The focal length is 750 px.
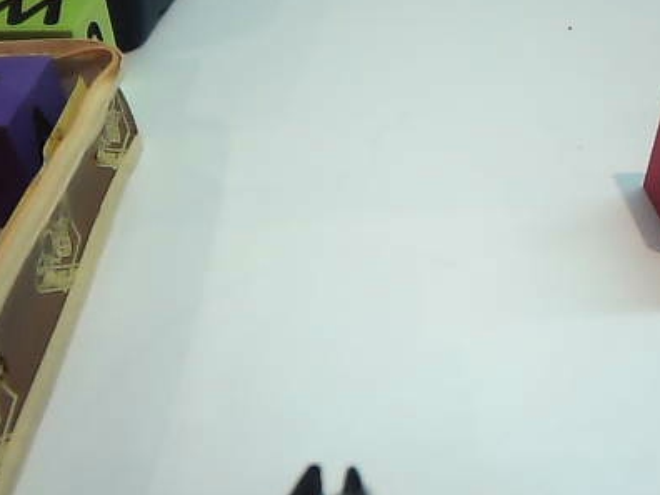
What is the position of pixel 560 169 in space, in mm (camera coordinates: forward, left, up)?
(341, -107, 36)

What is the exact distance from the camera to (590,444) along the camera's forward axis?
0.235 metres

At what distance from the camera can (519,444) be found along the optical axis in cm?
23.6

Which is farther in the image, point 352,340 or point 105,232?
point 105,232

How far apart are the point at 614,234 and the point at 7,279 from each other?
224mm

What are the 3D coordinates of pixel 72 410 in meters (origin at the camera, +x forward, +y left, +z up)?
(0.257, 0.082, -0.052)

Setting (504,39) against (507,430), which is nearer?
(507,430)

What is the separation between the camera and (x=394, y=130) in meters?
0.370

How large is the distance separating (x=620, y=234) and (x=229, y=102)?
0.678ft

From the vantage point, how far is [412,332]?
0.273 meters

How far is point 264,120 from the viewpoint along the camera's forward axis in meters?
0.381

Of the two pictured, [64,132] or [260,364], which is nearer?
[260,364]

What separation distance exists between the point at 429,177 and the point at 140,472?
0.570ft

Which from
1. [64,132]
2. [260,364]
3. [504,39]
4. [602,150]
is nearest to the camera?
[260,364]

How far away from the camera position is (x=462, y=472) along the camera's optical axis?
23.1 centimetres

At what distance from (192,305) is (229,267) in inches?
0.90

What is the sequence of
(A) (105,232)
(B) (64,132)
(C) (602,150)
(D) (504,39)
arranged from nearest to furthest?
(B) (64,132) < (A) (105,232) < (C) (602,150) < (D) (504,39)

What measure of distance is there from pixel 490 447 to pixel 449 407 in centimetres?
1.9

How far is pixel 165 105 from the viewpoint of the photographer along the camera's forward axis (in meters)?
0.395

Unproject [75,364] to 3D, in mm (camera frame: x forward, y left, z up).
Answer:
(271, 85, -39)

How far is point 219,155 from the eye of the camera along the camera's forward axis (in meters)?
0.360

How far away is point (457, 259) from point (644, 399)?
0.289 ft

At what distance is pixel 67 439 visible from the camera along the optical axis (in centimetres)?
24.9
